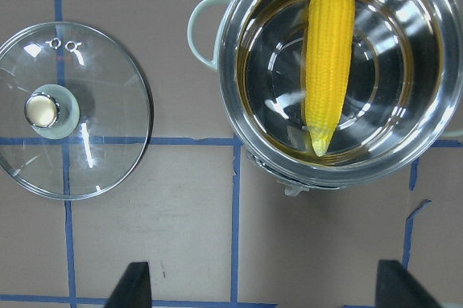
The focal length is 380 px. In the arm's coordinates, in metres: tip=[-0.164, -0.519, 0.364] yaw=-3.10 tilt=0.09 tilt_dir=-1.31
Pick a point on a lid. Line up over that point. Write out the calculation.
Lid: pixel (66, 112)
Spot straight below the gripper: (255, 177)
Offset right in the image ≈ -0.234 m
Offset up in the image ≈ 0.091 m
Image right, in the arm's axes = (cos(yaw), sin(yaw)) = (cos(-3.10), sin(-3.10)) = (-0.999, -0.042)
Image up, in the arm's axes = (-sin(yaw), cos(yaw)) = (0.042, -0.999)
Move = offset right × image right + offset up × image up = -0.234 × (-0.999, -0.042) + 0.091 × (0.042, -0.999) = (0.238, -0.081) m
Target = tip + move = (-0.164, -0.519) + (0.238, -0.081) = (0.074, -0.600) m
Distance to move = √(0.238² + (-0.081)²) = 0.251 m
Already lined up (within 0.02 m)? 0.251 ≥ 0.02, so no
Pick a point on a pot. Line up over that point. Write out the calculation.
Pot: pixel (410, 70)
Spot straight below the gripper: (255, 177)
Offset right in the image ≈ 0.166 m
Offset up in the image ≈ 0.123 m
Image right, in the arm's axes = (cos(yaw), sin(yaw)) = (cos(-3.10), sin(-3.10)) = (-0.999, -0.042)
Image up, in the arm's axes = (-sin(yaw), cos(yaw)) = (0.042, -0.999)
Move = offset right × image right + offset up × image up = 0.166 × (-0.999, -0.042) + 0.123 × (0.042, -0.999) = (-0.161, -0.130) m
Target = tip + move = (-0.164, -0.519) + (-0.161, -0.130) = (-0.325, -0.649) m
Distance to move = √((-0.161)² + (-0.130)²) = 0.207 m
Already lined up (within 0.02 m)? 0.207 ≥ 0.02, so no
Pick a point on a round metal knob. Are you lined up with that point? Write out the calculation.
Round metal knob: pixel (41, 108)
Spot straight below the gripper: (255, 177)
Offset right in the image ≈ -0.254 m
Offset up in the image ≈ 0.095 m
Image right, in the arm's axes = (cos(yaw), sin(yaw)) = (cos(-3.10), sin(-3.10)) = (-0.999, -0.042)
Image up, in the arm's axes = (-sin(yaw), cos(yaw)) = (0.042, -0.999)
Move = offset right × image right + offset up × image up = -0.254 × (-0.999, -0.042) + 0.095 × (0.042, -0.999) = (0.258, -0.084) m
Target = tip + move = (-0.164, -0.519) + (0.258, -0.084) = (0.094, -0.603) m
Distance to move = √(0.258² + (-0.084)²) = 0.271 m
Lined up (within 0.02 m)? 0.271 ≥ 0.02, so no
